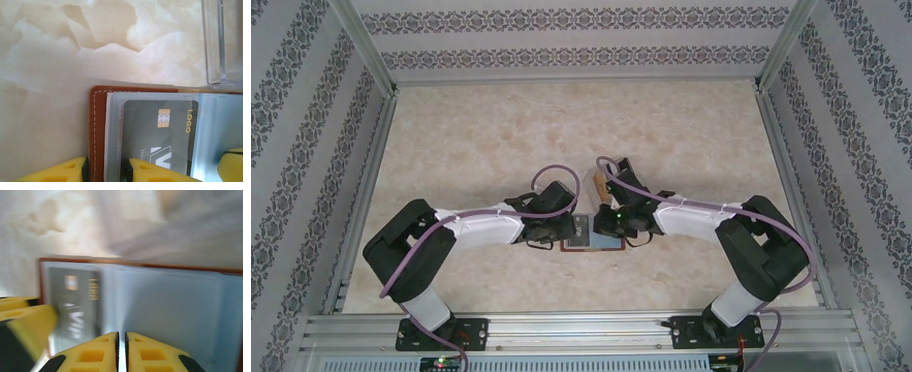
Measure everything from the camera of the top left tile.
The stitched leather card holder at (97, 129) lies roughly 2.2 cm from the fingertips.
